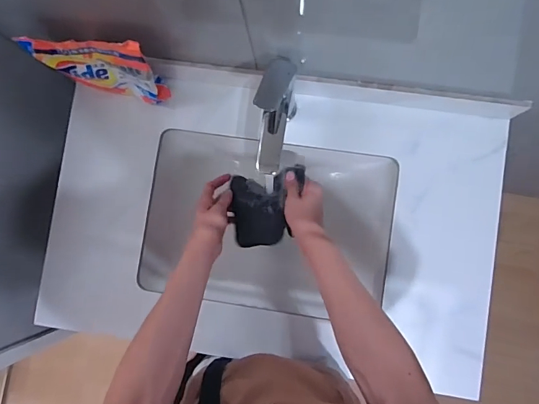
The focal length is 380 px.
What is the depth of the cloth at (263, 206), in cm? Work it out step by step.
Endpoints: (304, 166), (240, 246)
Actual size ≈ 17.7 cm
Size in pixels = √((304 - 240)² + (246 - 166)²) = 102 px
Distance from the camera = focal length × actual size / size in pixels = 380 × 17.7 / 102 = 65.9 cm
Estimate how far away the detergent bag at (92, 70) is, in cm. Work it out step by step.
Endpoints: (13, 39), (162, 81)
Actual size ≈ 25.3 cm
Size in pixels = √((162 - 13)² + (81 - 39)²) = 155 px
Distance from the camera = focal length × actual size / size in pixels = 380 × 25.3 / 155 = 62.0 cm
